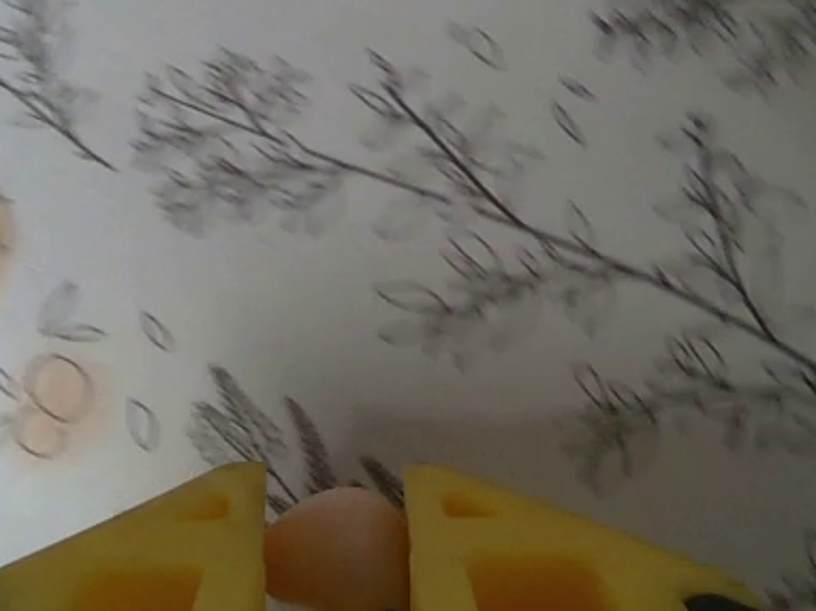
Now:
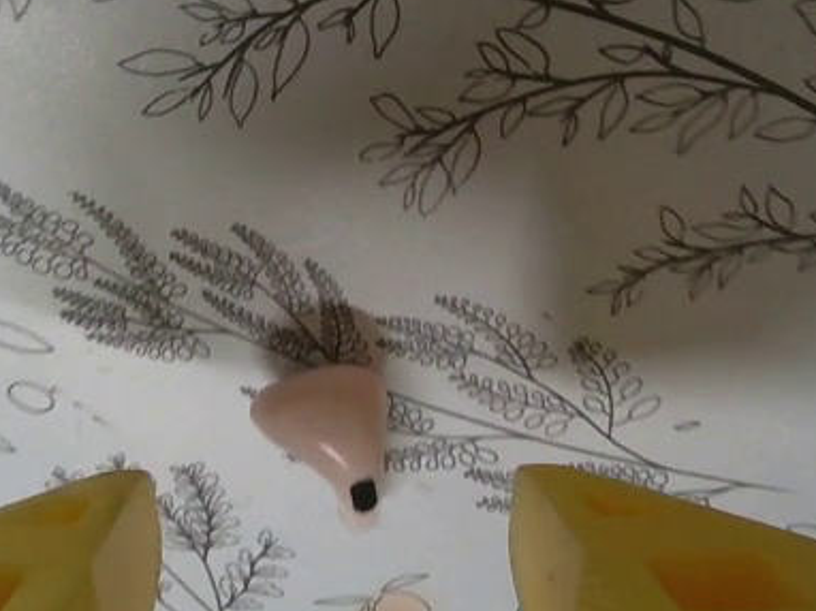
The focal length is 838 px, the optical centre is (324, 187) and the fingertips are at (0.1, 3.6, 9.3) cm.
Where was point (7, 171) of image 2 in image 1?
[238, 364]
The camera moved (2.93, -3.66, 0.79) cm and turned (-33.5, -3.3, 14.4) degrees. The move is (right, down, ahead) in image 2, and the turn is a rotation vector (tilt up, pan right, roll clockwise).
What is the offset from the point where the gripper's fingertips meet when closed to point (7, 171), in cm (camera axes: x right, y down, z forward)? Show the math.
In image 1: (238, 364)
Lens distortion: small
With the camera's turn undone = (238, 364) rotated by (33.5, 3.3, -14.4) degrees = (268, -128)
Disparity in y = -128 − 171 = -299 px
Pixels from centre = -128 − 187 = -315 px
Depth = (focal length × move down − pixels from centre × move ahead) ÷ disparity = (838 × (-3.66) − (-315) × 0.79) ÷ (-299) = (-3067.08 − (-248.85)) ÷ (-299) = -2818.23 ÷ (-299) = 9.4 cm
Right of the camera = (x − centre x) × depth ÷ focal length = (7 − 324) × 9.4 ÷ 838 = -3.6 cm
Down from the camera = (y − centre y) × depth ÷ focal length = (171 − 187) × 9.4 ÷ 838 = -0.2 cm
Offset = (right, down, depth) − fingertips = (-3.6, -0.2, 9.4) − (0.1, 3.6, 9.3) = (-3.7, -3.8, 0.1) cm
Would the fingertips close on that exact spot? no
